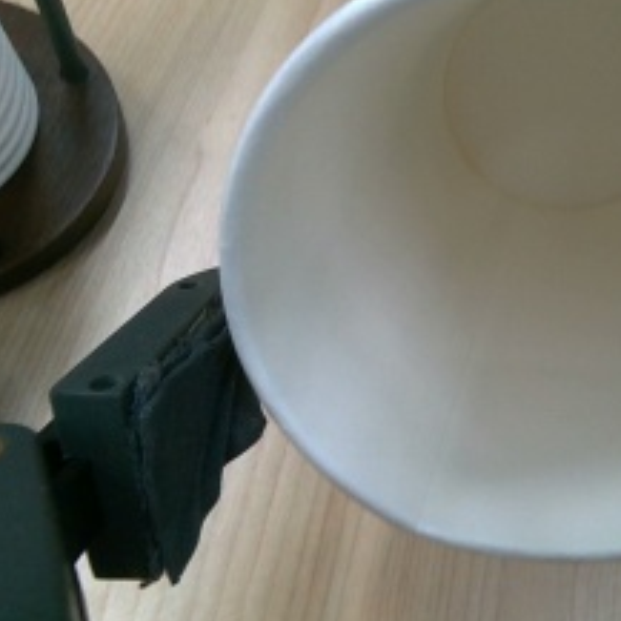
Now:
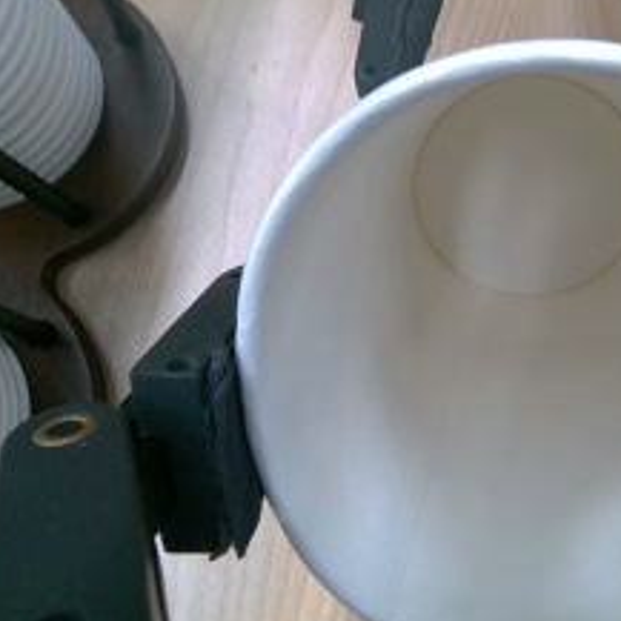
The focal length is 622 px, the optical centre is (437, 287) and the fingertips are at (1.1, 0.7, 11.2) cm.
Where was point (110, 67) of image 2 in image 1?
[48, 102]
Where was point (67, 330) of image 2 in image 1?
out of view
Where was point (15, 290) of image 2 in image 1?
out of view
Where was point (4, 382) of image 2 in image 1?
out of view
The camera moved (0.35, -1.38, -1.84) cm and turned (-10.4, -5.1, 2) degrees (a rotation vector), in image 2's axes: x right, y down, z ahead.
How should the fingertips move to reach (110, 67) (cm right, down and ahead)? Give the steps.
Match in image 1: (48, 102)
Lens distortion: small
With the camera's turn undone = (48, 102) rotated by (10.4, 5.1, -2) degrees = (89, -2)
Parallax in y = -2 - 67 = -69 px
Pixels from centre = -2 - 287 = -289 px
Depth = (focal length * move down - pixels from centre * move ahead) / parallax = (622 * (-1.38) - (-289) * (-1.84)) / (-69) = (-858.36 - 531.76) / (-69) = -1390.12 / (-69) = 20.1 cm
Right of the camera: about -10.7 cm
Down from the camera: about -7.2 cm
Offset = (right, down, depth) - fingertips = (-10.7, -7.2, 20.1) - (1.1, 0.7, 11.2) = (-11.8, -7.9, 8.9) cm
If I closed now, would that point be between the fingertips? no
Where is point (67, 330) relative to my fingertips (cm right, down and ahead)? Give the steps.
Match in image 1: out of view, so can't triangulate
Depth: about 18.1 cm
Right of the camera = (x - centre x) * depth / focal length = (67 - 437) * 18.1 / 622 = -10.8 cm
Down from the camera = (y - centre y) * depth / focal length = (330 - 287) * 18.1 / 622 = 1.3 cm
Offset = (right, down, depth) - fingertips = (-10.8, 1.3, 18.1) - (1.1, 0.7, 11.2) = (-11.9, 0.6, 6.9) cm
If I closed now, would that point be between the fingertips? no
